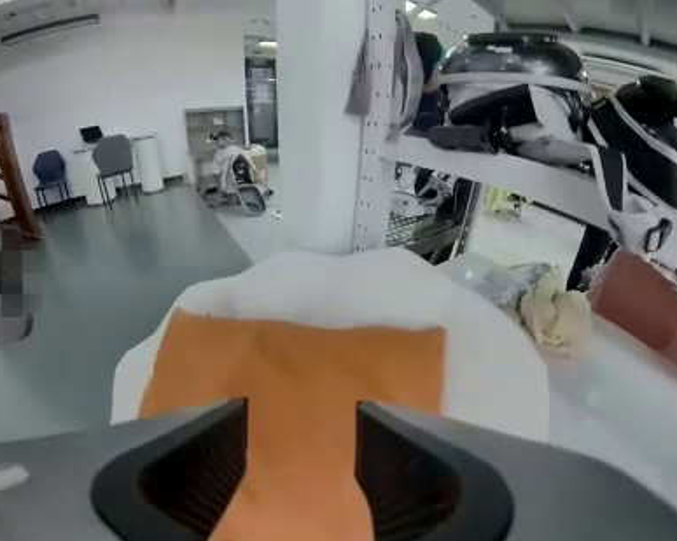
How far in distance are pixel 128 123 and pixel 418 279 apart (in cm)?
402.2

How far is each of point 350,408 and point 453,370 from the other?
0.533 ft

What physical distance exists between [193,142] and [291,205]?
358.0 centimetres

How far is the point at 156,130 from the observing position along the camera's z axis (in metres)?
2.811

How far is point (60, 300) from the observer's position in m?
1.036

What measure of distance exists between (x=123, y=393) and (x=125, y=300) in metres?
1.078

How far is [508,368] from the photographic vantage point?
339mm

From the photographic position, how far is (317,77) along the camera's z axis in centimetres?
47.2

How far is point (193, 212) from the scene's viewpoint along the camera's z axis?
2296 mm

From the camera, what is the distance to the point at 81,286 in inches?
46.33

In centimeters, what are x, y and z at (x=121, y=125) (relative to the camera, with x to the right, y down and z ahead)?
(-276.6, -193.2, 247.8)

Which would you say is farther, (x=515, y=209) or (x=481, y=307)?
(x=515, y=209)

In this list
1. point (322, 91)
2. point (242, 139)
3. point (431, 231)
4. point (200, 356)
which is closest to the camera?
point (200, 356)

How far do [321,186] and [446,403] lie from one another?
0.488 meters

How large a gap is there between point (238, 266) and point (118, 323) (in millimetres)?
763

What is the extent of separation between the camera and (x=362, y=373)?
352 millimetres

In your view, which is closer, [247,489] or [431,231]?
[247,489]

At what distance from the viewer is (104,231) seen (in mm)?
1829

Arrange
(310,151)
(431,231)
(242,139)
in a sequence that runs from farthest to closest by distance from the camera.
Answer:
(242,139)
(431,231)
(310,151)

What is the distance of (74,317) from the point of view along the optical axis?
37.81 inches

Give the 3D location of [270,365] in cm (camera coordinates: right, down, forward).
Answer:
(-9.9, 14.1, 36.7)

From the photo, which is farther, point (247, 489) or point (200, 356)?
point (200, 356)

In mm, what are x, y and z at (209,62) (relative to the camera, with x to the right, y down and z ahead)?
(-1720, -2942, 2823)
